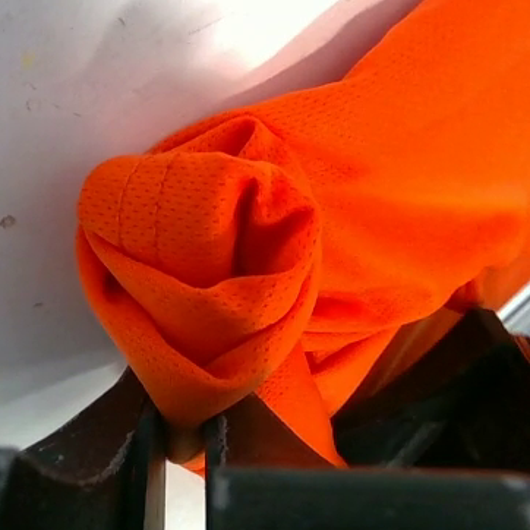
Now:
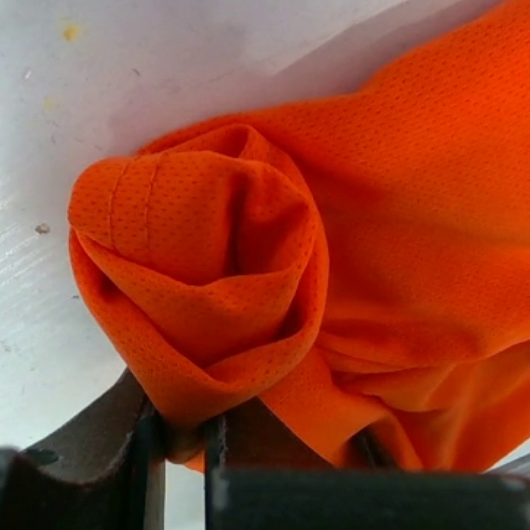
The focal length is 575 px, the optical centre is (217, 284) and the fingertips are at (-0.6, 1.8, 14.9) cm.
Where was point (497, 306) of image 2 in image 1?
[443, 258]
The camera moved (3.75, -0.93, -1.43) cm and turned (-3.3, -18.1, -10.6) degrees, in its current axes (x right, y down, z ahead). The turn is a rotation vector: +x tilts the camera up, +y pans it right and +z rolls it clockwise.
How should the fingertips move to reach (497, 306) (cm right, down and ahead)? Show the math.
In image 1: (443, 258)
Lens distortion: small
Without the rotation = (443, 258) rotated by (3.3, 18.1, 10.6) degrees = (697, 286)
Parallax in x = 697 - 497 = 200 px
Pixels from centre = 697 - 217 = 480 px
Depth = (focal length * move right - pixels from centre * move ahead) / parallax = (575 * 3.75 - 480 * (-1.43)) / 200 = (2156.25 - (-686.4)) / 200 = 2842.65 / 200 = 14.2 cm
Right of the camera = (x - centre x) * depth / focal length = (497 - 217) * 14.2 / 575 = 6.9 cm
Down from the camera = (y - centre y) * depth / focal length = (306 - 284) * 14.2 / 575 = 0.5 cm
From the fingertips = (right, down, depth) - fingertips = (6.9, 0.5, 14.2) - (-0.6, 1.8, 14.9) = (7.5, -1.3, -0.7) cm
Between the fingers? no
